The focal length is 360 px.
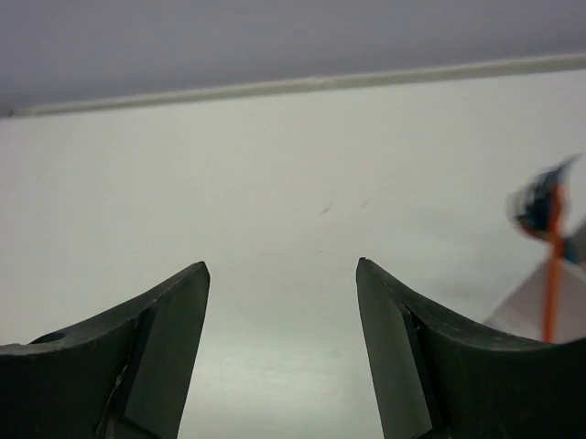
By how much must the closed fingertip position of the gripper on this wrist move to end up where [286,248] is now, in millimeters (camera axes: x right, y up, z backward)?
(-4, -10, -252)

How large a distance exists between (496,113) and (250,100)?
0.33m

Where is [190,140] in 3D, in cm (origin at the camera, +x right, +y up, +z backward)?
(-15.0, 11.8, -52.3)

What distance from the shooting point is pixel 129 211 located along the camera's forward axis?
484 mm

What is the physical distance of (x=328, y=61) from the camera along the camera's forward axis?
1.698 ft

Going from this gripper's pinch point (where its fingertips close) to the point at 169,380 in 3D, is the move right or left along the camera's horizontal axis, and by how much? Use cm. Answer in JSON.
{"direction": "left", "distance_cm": 3.0}

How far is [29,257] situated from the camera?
48.8cm

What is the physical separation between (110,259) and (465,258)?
411 mm

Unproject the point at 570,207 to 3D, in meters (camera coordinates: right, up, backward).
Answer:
(0.268, 0.015, -0.348)

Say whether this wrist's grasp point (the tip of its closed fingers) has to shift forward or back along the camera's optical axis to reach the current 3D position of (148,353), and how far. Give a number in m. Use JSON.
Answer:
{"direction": "back", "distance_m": 0.061}

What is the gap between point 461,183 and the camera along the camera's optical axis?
0.39 meters

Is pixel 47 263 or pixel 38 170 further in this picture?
pixel 38 170

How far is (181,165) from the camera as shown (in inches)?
19.78

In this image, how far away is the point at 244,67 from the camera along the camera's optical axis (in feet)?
1.82

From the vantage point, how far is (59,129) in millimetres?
620

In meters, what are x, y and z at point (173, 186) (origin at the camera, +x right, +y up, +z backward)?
(-0.163, 0.049, -0.487)

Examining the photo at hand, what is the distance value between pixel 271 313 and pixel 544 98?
0.39m

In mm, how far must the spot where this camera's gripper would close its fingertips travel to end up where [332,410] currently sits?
223

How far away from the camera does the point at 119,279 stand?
434 mm

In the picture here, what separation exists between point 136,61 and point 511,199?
0.57m

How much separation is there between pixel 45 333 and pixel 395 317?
0.47 m

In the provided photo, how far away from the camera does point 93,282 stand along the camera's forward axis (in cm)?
44.2

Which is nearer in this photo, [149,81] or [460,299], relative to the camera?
[460,299]

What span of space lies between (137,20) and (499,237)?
1.785 feet

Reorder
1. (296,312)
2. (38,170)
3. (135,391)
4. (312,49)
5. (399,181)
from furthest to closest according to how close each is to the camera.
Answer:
(38,170)
(312,49)
(399,181)
(296,312)
(135,391)

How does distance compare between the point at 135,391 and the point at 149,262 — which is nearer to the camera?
the point at 135,391

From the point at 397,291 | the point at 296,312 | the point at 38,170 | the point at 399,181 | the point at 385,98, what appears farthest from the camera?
the point at 38,170
